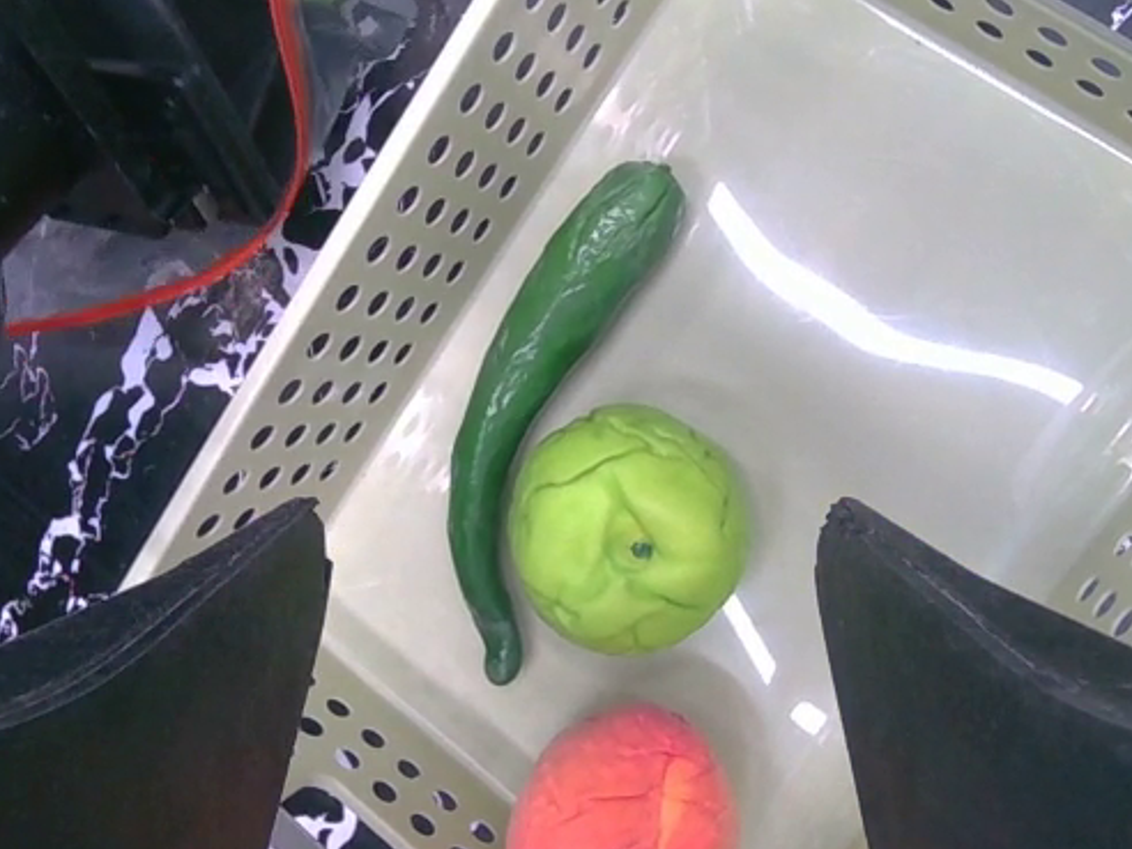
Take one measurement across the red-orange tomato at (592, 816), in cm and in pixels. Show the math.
Physical span ≈ 5.8 cm
Edges: (514, 816), (732, 816)
Span in the image = 732 − 514 = 218 px
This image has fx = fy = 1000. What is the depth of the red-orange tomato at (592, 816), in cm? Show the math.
Distance from the camera = focal length × physical span / span in the image = 1000 × 5.8 / 218 = 26.6 cm
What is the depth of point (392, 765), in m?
0.30
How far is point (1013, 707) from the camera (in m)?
0.08
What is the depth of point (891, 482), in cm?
28.7
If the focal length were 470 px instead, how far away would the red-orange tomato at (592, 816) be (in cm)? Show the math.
Distance from the camera = focal length × physical span / span in the image = 470 × 5.8 / 218 = 12.5 cm
